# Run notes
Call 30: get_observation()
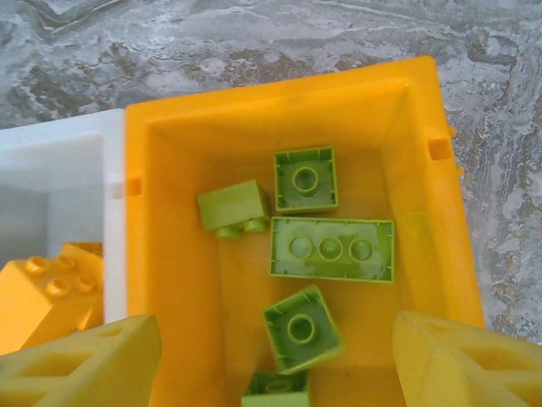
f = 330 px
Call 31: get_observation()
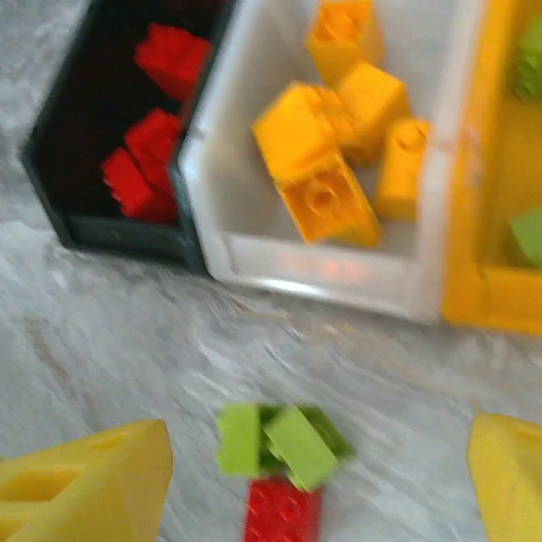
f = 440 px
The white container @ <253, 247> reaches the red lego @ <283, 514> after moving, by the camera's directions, 1.6 cm to the right, 12.0 cm down and 2.2 cm back.
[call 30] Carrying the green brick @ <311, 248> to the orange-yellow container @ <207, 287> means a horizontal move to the left in the frame.
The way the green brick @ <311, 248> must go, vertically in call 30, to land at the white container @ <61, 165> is up.
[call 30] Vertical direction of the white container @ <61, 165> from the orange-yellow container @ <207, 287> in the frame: up
